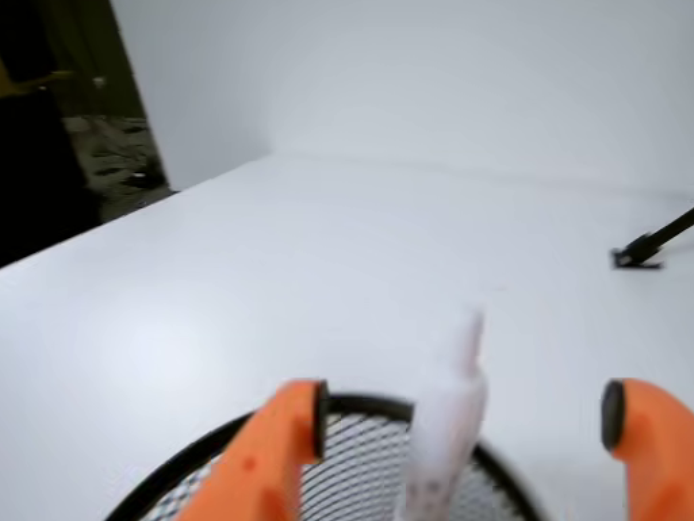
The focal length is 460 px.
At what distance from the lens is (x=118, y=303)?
0.368m

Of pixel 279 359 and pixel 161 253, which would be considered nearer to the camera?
pixel 279 359

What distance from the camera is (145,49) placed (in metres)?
0.735

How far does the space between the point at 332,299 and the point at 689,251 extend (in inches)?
10.59

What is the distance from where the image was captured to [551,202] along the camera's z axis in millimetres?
426

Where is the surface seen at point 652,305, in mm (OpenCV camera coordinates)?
(197, 29, 284)

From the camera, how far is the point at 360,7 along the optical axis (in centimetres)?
50.0

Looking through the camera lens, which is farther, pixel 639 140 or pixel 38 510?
pixel 639 140

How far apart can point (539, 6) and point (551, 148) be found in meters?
0.124

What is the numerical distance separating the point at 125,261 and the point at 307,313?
0.669 ft

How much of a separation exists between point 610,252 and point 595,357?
0.124m

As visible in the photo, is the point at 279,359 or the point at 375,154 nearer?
the point at 279,359

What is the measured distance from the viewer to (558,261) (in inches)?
13.36

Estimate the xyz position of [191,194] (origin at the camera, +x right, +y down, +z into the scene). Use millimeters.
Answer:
(-185, -79, 571)

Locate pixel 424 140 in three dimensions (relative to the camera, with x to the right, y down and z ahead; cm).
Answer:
(8.7, -13.6, 52.1)

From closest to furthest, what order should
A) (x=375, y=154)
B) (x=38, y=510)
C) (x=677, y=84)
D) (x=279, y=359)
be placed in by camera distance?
1. (x=38, y=510)
2. (x=279, y=359)
3. (x=677, y=84)
4. (x=375, y=154)

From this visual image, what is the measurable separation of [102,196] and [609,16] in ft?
9.703

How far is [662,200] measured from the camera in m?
0.398

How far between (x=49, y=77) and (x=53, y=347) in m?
2.562

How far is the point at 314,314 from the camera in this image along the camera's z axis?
324 mm

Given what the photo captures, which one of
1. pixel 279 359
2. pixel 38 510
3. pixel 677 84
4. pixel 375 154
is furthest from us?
pixel 375 154

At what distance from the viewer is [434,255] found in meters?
0.371

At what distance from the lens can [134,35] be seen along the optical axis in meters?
0.735
